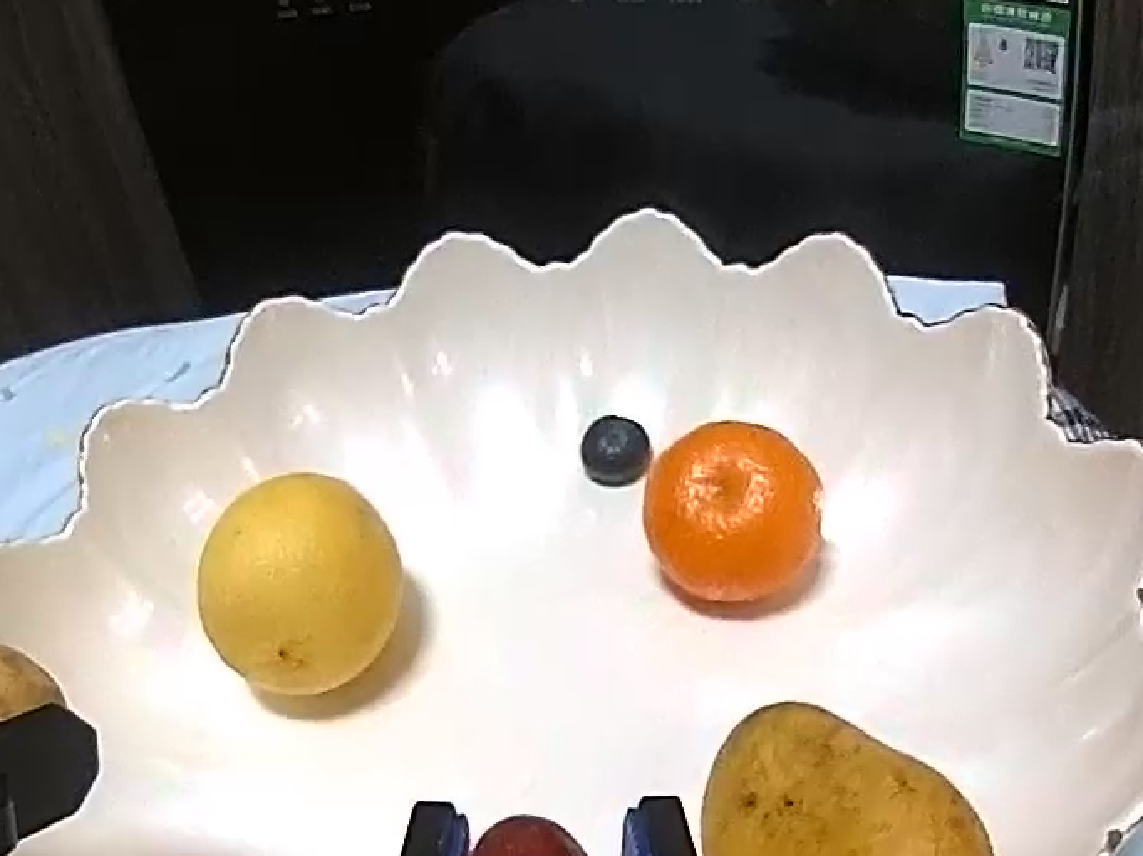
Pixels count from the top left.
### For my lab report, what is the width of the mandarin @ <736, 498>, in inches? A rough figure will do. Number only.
2

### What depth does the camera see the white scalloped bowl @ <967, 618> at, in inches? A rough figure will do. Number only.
10

